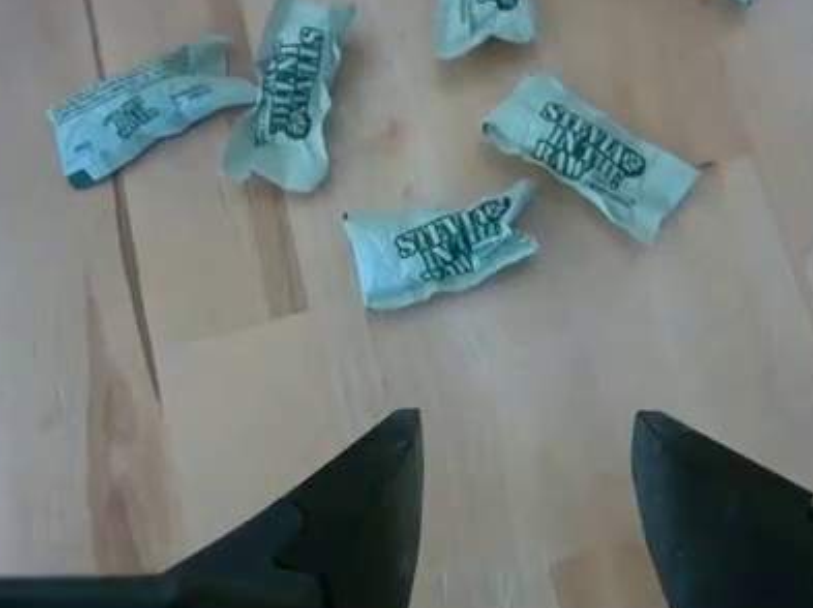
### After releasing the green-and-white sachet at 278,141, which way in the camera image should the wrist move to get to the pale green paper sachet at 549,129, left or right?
Right

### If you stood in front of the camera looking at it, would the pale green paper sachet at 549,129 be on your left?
Yes

